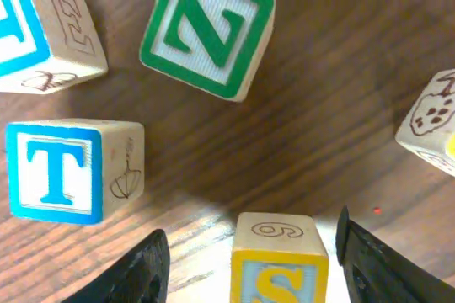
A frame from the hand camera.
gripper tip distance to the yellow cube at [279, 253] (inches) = 0.7
